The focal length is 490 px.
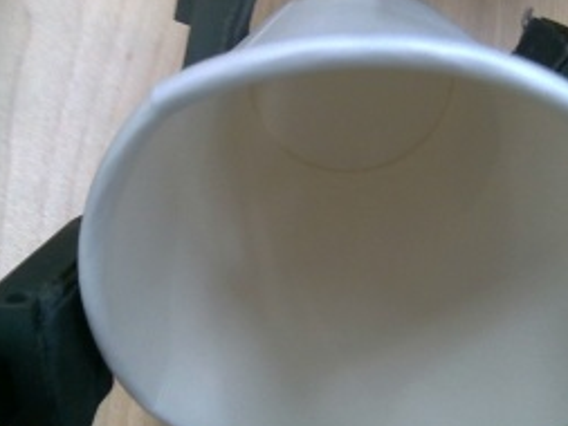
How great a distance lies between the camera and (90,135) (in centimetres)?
16.1

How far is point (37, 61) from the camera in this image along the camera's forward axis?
16.0 cm

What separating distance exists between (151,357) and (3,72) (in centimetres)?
12.7

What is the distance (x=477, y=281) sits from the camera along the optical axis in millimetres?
88

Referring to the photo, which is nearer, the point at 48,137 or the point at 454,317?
the point at 454,317

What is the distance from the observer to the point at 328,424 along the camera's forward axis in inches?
3.35

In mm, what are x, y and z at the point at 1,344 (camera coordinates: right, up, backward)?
(-37, -17, -63)

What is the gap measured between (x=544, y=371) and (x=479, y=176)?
36 mm

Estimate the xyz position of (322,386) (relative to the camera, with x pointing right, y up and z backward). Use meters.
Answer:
(0.007, -0.032, -0.089)

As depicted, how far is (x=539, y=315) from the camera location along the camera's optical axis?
3.05 inches

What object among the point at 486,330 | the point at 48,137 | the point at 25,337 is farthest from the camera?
the point at 48,137

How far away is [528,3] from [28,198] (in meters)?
0.215

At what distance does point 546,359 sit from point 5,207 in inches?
5.92

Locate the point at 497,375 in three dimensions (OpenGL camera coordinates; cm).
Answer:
(3.5, -2.7, -8.0)

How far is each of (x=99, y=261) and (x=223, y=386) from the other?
0.110 feet

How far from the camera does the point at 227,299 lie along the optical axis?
0.092 meters

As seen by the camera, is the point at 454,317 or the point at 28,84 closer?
the point at 454,317

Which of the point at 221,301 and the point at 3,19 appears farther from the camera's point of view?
the point at 3,19

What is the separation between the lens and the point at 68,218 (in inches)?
6.09

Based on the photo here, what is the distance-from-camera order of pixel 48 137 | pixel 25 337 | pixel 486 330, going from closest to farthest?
1. pixel 25 337
2. pixel 486 330
3. pixel 48 137

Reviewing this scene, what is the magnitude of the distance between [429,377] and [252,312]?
0.114 feet

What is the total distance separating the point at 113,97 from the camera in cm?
16.4

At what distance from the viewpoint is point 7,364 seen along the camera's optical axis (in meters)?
0.063
